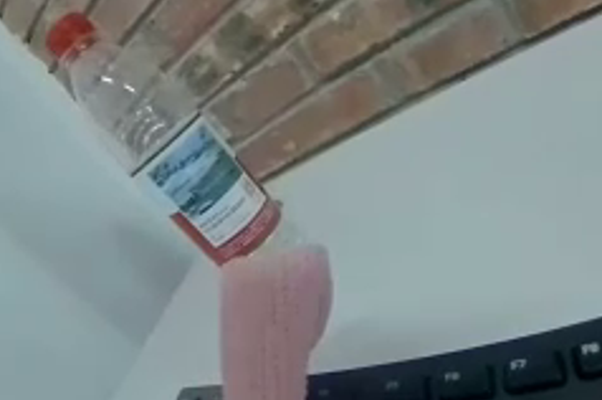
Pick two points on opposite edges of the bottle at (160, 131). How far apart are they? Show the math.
Real span ≈ 5.8 cm
Endpoints: (123, 160), (195, 105)
Span in pixels = √((195 - 123)² + (160 - 105)²) = 91 px
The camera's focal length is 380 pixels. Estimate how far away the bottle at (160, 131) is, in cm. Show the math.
Distance = focal length · real span / span in pixels = 380 · 5.8 / 91 = 24.2 cm
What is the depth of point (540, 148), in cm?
18.7
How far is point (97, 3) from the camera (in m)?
0.381
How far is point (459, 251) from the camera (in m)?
0.180
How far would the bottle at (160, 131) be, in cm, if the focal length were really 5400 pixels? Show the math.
Distance = focal length · real span / span in pixels = 5400 · 5.8 / 91 = 344.2 cm
